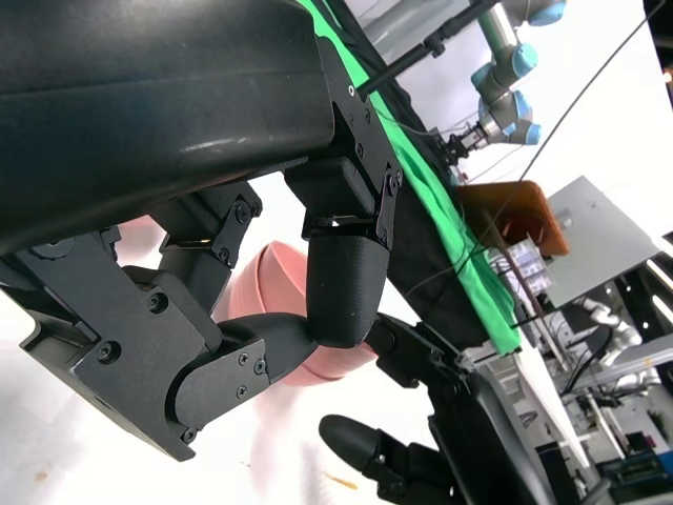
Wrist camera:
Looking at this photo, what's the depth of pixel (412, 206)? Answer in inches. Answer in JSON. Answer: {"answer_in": 35.5}
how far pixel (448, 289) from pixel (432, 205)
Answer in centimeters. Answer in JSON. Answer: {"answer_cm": 23.2}
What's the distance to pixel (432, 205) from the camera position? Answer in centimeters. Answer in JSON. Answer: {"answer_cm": 91.6}
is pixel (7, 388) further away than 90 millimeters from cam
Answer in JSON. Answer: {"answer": true}
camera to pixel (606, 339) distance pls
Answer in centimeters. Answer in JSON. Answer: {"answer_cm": 263.2}
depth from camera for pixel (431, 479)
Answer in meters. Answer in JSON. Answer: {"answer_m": 0.251}
